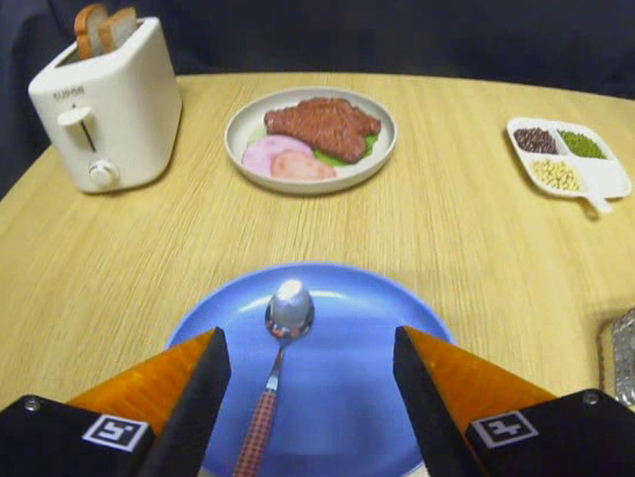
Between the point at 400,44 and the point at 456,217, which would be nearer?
the point at 456,217

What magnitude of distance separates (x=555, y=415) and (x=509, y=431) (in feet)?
0.047

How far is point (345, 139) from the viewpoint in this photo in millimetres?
404

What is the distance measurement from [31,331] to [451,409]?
350mm

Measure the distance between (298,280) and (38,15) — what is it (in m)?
0.804

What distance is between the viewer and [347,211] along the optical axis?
364 mm

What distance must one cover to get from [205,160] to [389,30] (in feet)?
1.382

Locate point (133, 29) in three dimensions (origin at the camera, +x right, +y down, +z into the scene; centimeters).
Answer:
(-21.3, -26.4, 33.1)

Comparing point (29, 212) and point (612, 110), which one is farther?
point (612, 110)

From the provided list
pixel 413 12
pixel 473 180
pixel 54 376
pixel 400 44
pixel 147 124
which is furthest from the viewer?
pixel 400 44

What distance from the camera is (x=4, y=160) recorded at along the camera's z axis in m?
0.597

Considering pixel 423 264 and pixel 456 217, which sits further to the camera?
pixel 456 217

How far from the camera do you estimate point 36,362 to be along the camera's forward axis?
0.248 meters

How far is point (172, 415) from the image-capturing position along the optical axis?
0.299 ft

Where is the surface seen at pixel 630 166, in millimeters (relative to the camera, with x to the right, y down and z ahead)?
(436, -91, 383)

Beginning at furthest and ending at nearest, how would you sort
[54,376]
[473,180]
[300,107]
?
1. [300,107]
2. [473,180]
3. [54,376]

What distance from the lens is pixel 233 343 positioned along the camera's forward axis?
265 mm

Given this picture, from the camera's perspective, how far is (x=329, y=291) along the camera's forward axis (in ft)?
0.963

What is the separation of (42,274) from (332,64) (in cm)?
61.0

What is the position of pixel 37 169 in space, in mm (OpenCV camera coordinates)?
(-397, -94, 422)

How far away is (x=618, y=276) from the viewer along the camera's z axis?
28.2 centimetres

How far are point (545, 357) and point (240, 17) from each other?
2.400ft

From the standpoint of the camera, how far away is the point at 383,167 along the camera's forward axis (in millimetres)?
408
